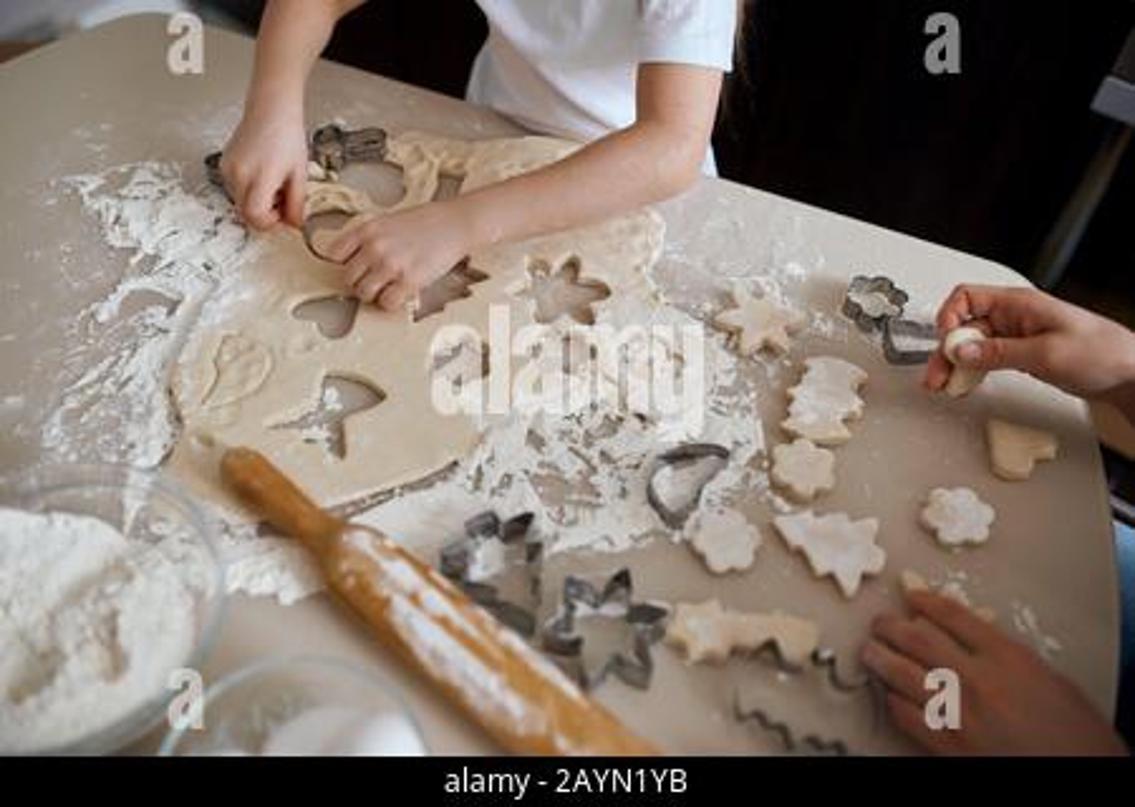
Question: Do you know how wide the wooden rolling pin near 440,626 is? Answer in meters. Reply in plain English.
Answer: The wooden rolling pin near 440,626 is approximately 0.051 meters in width.

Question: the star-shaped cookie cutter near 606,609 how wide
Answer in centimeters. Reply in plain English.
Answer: In reality, the star-shaped cookie cutter near 606,609 is 6.9 centimeters wide.

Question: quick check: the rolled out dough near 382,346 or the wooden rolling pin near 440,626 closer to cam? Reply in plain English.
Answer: Comparing how far the rolled out dough near 382,346 and the wooden rolling pin near 440,626 are from the camera, the nearer is the wooden rolling pin.

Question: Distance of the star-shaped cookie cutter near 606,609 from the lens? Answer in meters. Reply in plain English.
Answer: Seen from the camera, the star-shaped cookie cutter near 606,609 lies at a depth of 0.906 meters.

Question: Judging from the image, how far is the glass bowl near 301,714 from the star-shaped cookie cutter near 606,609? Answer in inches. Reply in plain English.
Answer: A string stretched from the glass bowl near 301,714 to the star-shaped cookie cutter near 606,609 would measure 8.0 inches.

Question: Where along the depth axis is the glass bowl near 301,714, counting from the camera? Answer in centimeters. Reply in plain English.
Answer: The range from the camera to the glass bowl near 301,714 is 81.9 centimeters.

